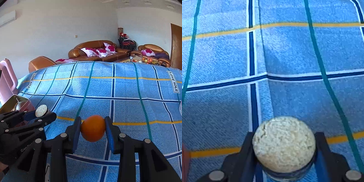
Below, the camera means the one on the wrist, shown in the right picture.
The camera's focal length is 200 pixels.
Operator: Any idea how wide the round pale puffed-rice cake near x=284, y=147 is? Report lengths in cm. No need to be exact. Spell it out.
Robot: Three centimetres
